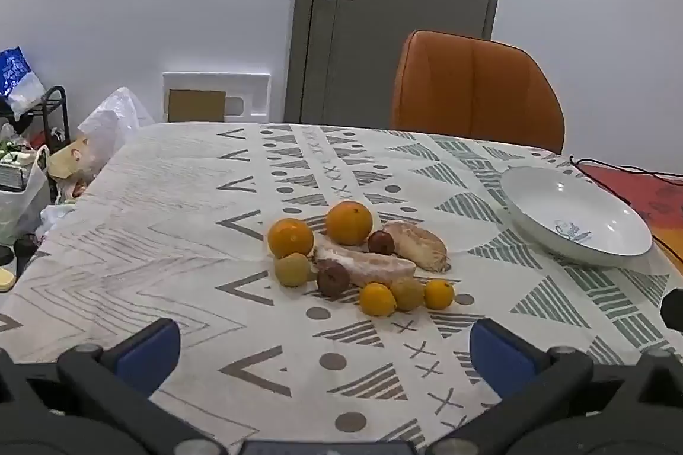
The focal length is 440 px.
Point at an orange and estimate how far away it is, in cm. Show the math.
Position in the image: (350, 219)
Edges: (325, 223), (372, 223)
Size in pixels = 372 - 325 = 47 px
True size: about 4.2 cm
Depth = focal length * true size / size in pixels = 440 * 4.2 / 47 = 39.3 cm
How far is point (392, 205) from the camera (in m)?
0.463
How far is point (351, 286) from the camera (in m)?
0.352
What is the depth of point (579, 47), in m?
1.222
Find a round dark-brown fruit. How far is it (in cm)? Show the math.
Position in the image: (333, 281)
Edges: (333, 262), (333, 298)
Size in pixels = 298 - 262 = 36 px
True size: about 2.8 cm
Depth = focal length * true size / size in pixels = 440 * 2.8 / 36 = 34.2 cm
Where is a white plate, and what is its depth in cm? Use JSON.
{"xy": [567, 214], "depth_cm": 50.3}
